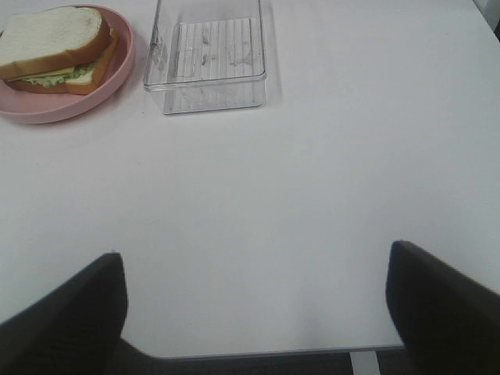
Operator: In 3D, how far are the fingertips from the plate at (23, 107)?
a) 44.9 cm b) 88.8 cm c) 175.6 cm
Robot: a
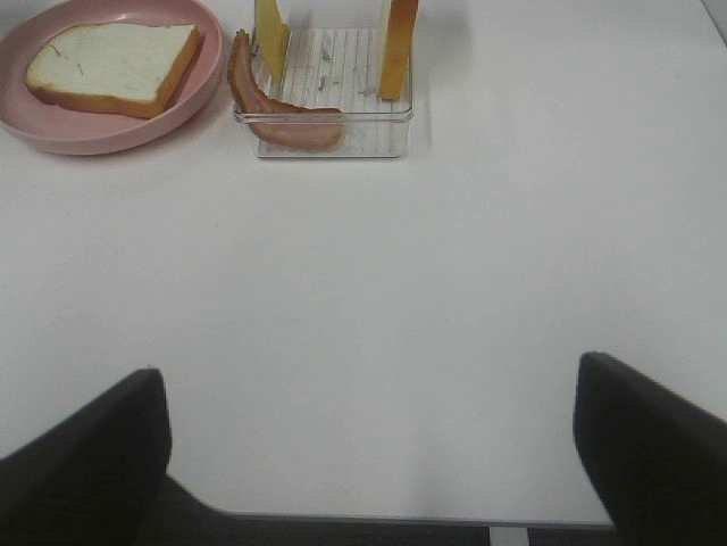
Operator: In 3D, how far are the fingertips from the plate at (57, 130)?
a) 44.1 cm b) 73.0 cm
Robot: a
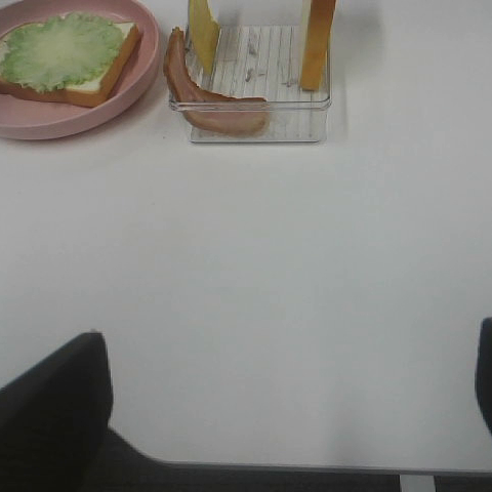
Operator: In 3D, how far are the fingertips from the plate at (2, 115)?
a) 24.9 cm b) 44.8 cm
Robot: b
